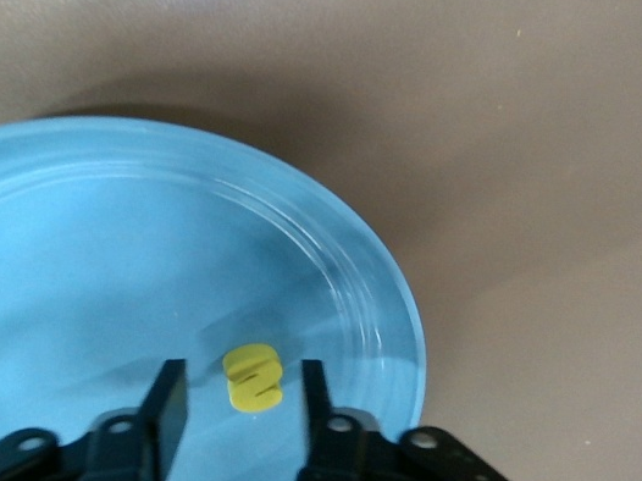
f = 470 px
Gripper-frame vertical error to the blue plate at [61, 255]?
a. up by 4.9 cm
b. down by 4.9 cm
a. up by 4.9 cm
left or right of the jaws: the blue plate
a. right
b. left
b. left
